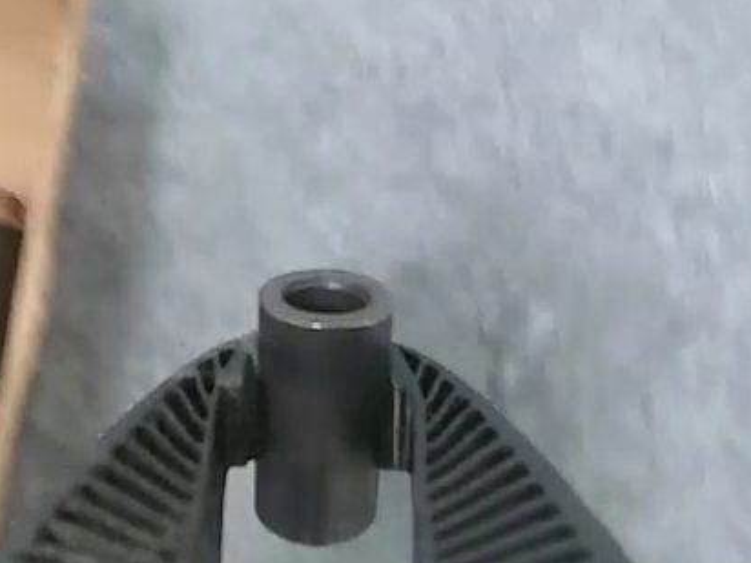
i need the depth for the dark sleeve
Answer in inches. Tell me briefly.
Approximately 4 inches.

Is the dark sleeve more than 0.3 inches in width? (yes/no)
yes

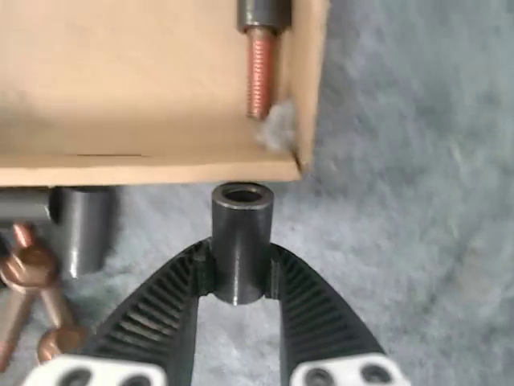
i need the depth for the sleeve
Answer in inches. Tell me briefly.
Approximately 4 inches.

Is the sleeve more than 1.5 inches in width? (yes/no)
no

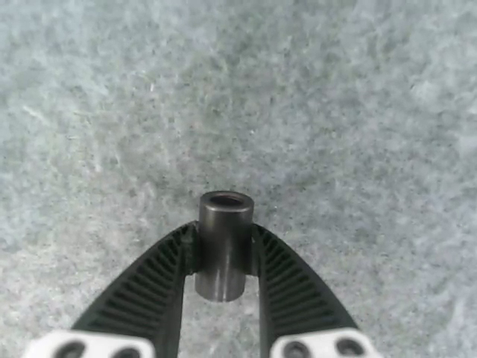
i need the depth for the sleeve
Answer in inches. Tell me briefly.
Approximately 4 inches.

